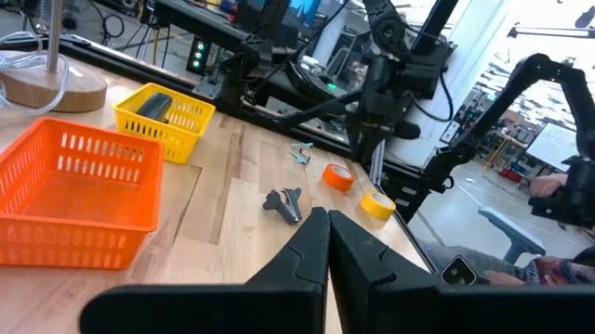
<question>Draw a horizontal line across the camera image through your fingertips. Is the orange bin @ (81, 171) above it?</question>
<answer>Yes.</answer>
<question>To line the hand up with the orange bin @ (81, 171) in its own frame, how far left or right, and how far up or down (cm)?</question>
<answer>Aligning the claw with the orange bin @ (81, 171) in the gripper's frame takes 24.7 centimetres left and 5.6 centimetres down.</answer>
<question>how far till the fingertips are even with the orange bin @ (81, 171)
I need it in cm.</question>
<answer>Ignoring sideways offset, the orange bin @ (81, 171) is ahead of the fingertips along the gripper's pointing direction by 20.5 centimetres.</answer>
